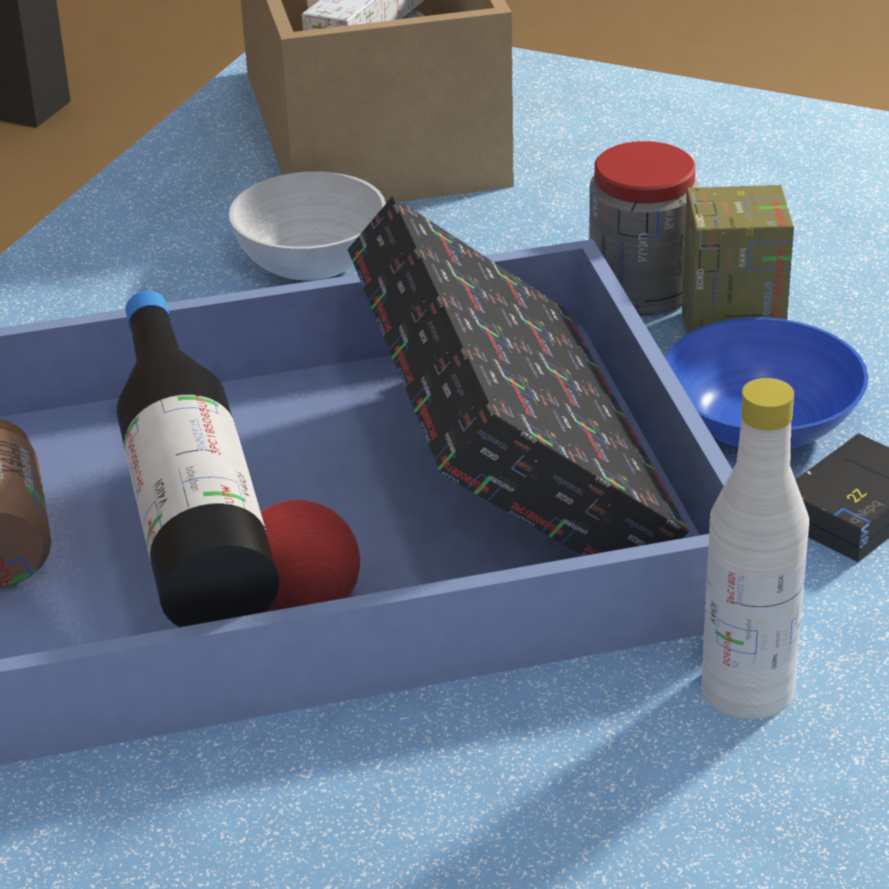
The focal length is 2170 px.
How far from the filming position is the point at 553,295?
174.3 centimetres

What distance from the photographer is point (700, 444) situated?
150.3 cm

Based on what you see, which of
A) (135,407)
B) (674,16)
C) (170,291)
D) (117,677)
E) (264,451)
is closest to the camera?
(117,677)

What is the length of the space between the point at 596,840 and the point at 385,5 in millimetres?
910

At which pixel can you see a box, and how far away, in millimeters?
(736,254), 1674 millimeters

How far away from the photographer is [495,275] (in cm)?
164.4

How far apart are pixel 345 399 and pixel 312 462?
85 mm

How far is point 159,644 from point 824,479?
0.496 m

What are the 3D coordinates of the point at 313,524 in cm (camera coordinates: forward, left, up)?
(142.8, 8.6, -5.2)

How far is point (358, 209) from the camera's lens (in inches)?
74.04

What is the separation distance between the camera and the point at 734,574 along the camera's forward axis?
132.3 cm

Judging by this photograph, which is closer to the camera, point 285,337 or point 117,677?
point 117,677

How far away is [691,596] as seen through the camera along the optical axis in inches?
56.36

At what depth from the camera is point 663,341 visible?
1748 mm

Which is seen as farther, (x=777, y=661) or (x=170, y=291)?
(x=170, y=291)

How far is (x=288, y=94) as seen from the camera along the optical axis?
1.865 metres

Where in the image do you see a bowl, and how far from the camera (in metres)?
[771, 354], 1.686 metres

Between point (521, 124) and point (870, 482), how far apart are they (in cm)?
66.2

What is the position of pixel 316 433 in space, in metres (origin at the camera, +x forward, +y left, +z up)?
(1.652, 0.097, 0.008)
